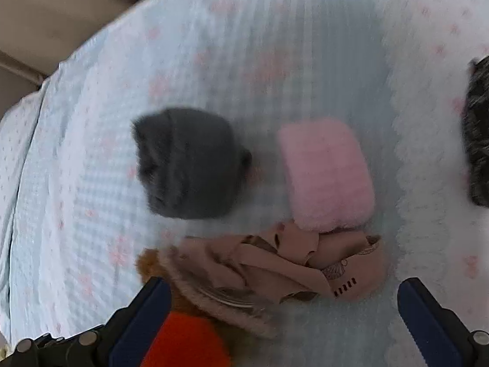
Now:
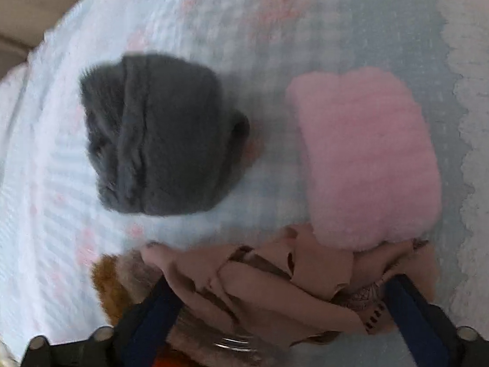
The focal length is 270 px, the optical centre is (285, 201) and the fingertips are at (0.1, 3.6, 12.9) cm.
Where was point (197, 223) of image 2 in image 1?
[216, 225]
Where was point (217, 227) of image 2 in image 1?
[231, 226]
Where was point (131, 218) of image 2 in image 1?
[165, 224]
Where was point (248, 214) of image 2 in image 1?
[253, 217]
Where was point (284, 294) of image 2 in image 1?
[275, 262]
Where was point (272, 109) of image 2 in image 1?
[267, 146]
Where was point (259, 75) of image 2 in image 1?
[258, 121]
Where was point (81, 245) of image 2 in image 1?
[115, 250]
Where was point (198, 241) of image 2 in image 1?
[218, 237]
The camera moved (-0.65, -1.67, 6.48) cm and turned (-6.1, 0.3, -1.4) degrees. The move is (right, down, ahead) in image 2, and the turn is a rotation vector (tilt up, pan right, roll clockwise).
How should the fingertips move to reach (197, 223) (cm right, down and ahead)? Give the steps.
In image 1: (216, 225)
Lens distortion: small
Without the rotation = (216, 225) rotated by (6.1, -0.3, 1.4) degrees = (215, 195)
Shift in y = 195 - 223 = -28 px
Pixels from centre = 195 - 201 = -6 px
Depth = (focal length * move down - pixels from centre * move ahead) / shift = (270 * (-1.67) - (-6) * 6.48) / (-28) = (-450.9 - (-38.88)) / (-28) = -412.02 / (-28) = 14.7 cm
Right of the camera ≈ -5.0 cm
Down from the camera ≈ 1.3 cm
From the fingertips = (right, down, depth) - fingertips = (-5.0, 1.3, 14.7) - (0.1, 3.6, 12.9) = (-5.1, -2.3, 1.8) cm
Between the fingers? no
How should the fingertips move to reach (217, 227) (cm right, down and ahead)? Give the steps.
In image 1: (231, 226)
Lens distortion: small
Without the rotation = (231, 226) rotated by (6.1, -0.3, 1.4) degrees = (229, 196)
Shift in y = 196 - 227 = -31 px
Pixels from centre = 196 - 201 = -5 px
Depth = (focal length * move down - pixels from centre * move ahead) / shift = (270 * (-1.67) - (-5) * 6.48) / (-31) = (-450.9 - (-32.4)) / (-31) = -418.5 / (-31) = 13.5 cm
Right of the camera = (x - centre x) * depth / focal length = (217 - 285) * 13.5 / 270 = -3.4 cm
Down from the camera = (y - centre y) * depth / focal length = (227 - 201) * 13.5 / 270 = 1.3 cm
From the fingertips = (right, down, depth) - fingertips = (-3.4, 1.3, 13.5) - (0.1, 3.6, 12.9) = (-3.5, -2.3, 0.6) cm
Between the fingers? no
